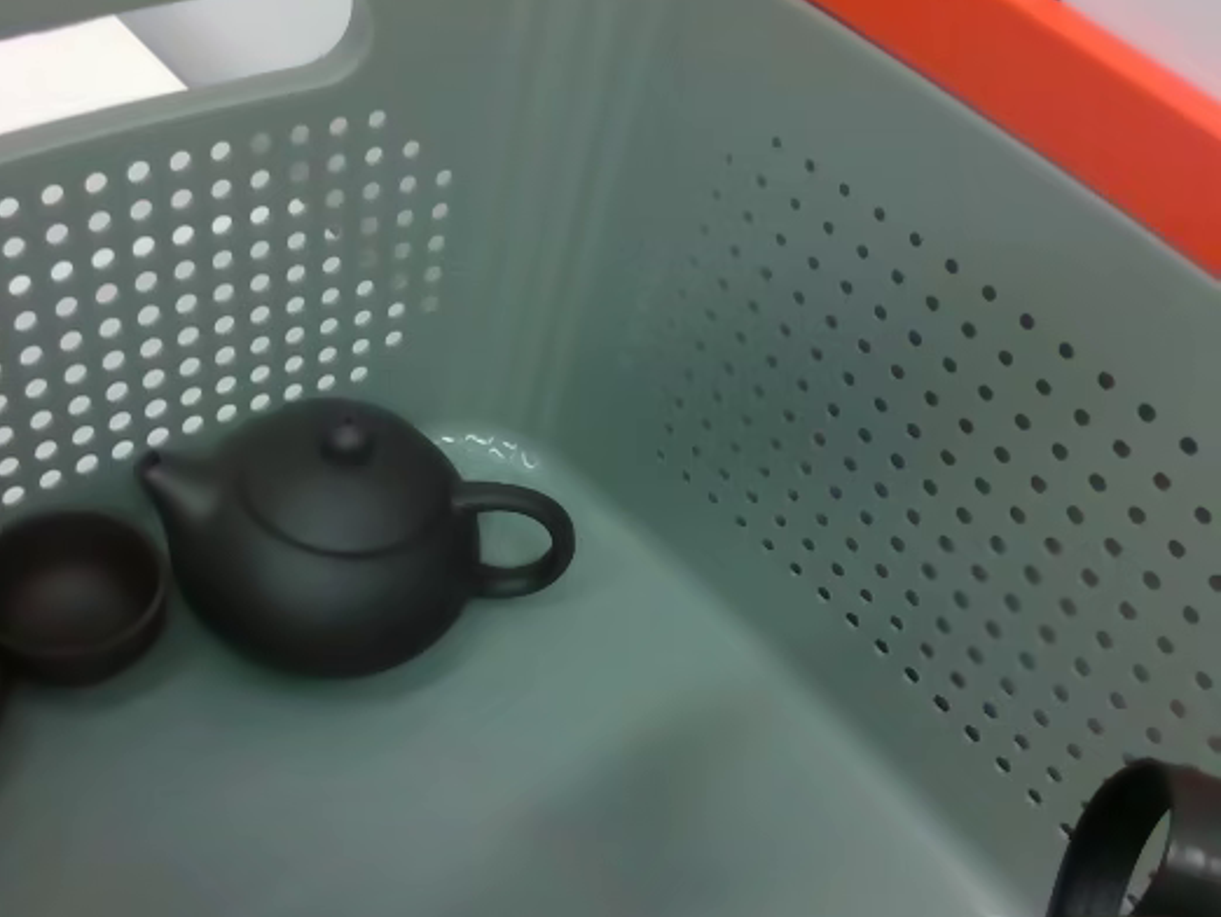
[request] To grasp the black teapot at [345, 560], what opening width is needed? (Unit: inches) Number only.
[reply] 3
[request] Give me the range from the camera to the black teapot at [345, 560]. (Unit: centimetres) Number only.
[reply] 35
